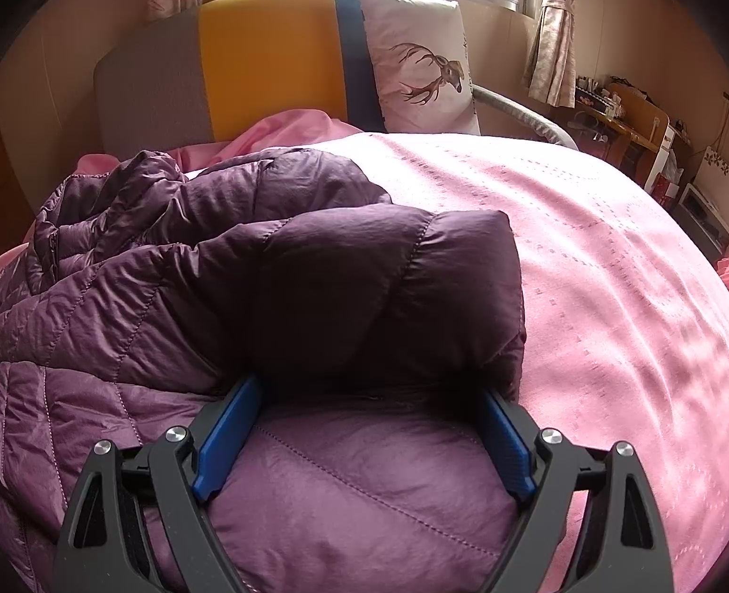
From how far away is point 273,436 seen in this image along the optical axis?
8.6 centimetres

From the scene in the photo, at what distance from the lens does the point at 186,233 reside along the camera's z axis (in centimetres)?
13.0

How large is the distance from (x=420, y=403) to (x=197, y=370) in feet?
0.285

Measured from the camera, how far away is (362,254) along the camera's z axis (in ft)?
0.299

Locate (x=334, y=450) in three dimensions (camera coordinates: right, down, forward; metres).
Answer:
(-0.009, 0.046, 0.080)

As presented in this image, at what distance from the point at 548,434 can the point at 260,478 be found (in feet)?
0.274

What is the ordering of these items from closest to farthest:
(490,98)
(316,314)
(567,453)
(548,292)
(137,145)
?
(567,453) → (316,314) → (548,292) → (137,145) → (490,98)

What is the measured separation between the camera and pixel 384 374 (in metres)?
0.098

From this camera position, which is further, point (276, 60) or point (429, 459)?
point (276, 60)

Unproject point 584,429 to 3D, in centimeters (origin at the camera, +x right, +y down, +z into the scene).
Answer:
(10.3, 6.1, 9.7)

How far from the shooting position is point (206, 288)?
10.2cm

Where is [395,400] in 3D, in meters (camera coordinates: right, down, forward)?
(0.011, 0.037, 0.100)

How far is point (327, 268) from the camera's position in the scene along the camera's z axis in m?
0.092

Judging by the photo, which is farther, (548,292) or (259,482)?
(548,292)

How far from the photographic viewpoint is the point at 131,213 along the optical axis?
0.437 ft

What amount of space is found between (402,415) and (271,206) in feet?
0.355

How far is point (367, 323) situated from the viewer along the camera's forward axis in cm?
9.4

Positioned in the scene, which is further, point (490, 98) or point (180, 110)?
point (490, 98)

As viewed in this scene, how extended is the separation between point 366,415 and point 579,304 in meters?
0.137

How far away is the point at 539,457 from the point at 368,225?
89mm

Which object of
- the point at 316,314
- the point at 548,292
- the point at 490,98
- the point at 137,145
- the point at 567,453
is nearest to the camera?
the point at 567,453

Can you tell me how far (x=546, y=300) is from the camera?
140 mm

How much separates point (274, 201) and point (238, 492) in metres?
0.122
